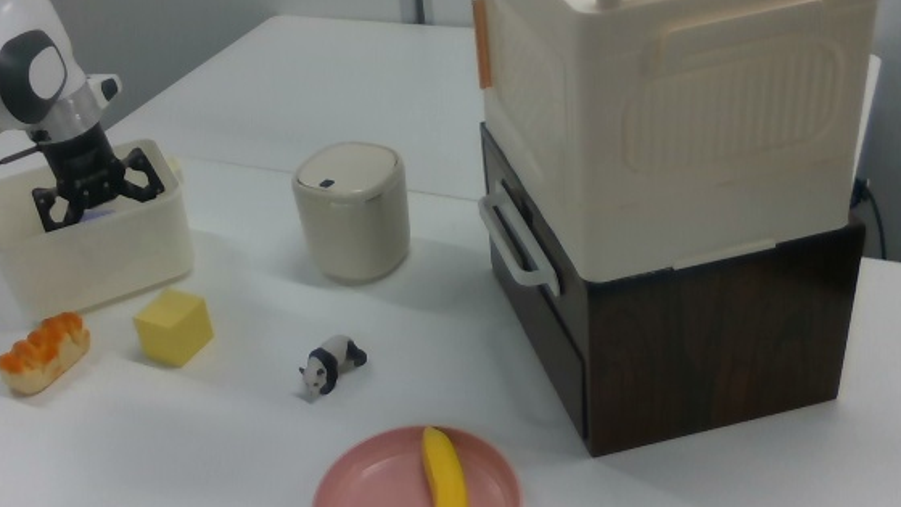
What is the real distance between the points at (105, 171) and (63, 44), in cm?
17.0
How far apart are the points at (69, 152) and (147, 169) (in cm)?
10.6
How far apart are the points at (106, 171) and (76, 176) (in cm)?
4.7
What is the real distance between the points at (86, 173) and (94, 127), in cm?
5.5
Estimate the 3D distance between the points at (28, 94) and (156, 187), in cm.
25.6
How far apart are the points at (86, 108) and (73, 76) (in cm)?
3.9
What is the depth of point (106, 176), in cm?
119.6
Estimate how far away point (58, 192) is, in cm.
118.3
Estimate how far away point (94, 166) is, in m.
1.157
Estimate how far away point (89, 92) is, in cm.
113.3
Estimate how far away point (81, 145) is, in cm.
113.8
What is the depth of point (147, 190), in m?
1.233
